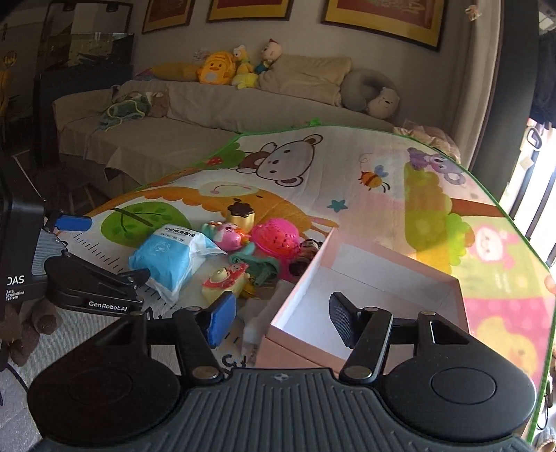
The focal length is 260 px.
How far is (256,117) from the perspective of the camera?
132.1cm

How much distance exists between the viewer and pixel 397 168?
1.794 ft

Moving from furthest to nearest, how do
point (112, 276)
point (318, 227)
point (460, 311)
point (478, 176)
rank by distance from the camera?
1. point (478, 176)
2. point (318, 227)
3. point (460, 311)
4. point (112, 276)

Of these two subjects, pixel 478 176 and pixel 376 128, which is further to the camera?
pixel 376 128

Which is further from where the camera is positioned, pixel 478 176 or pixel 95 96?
pixel 95 96

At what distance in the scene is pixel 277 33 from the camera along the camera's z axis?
4.169 feet

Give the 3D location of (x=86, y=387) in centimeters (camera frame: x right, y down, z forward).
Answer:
(-4.6, 3.6, 4.0)

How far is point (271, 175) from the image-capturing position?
0.72 m

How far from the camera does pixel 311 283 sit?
0.34 m

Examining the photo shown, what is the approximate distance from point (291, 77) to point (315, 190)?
93.7cm

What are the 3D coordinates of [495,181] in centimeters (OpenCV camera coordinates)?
(94.0, -23.1, 83.0)

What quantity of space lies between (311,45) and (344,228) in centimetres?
131.6

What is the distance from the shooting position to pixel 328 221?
0.52 metres

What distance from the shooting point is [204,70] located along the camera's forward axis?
1.44 metres

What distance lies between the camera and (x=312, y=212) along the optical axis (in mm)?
555

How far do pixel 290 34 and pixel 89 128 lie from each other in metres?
1.39

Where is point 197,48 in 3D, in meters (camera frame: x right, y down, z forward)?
(-0.637, -1.409, 1.522)

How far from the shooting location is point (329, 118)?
46.39 inches

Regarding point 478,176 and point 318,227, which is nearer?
point 318,227

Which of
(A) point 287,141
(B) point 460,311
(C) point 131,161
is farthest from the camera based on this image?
(C) point 131,161

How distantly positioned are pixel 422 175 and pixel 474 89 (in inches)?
19.65

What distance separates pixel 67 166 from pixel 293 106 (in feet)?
5.03

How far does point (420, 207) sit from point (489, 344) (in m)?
0.31
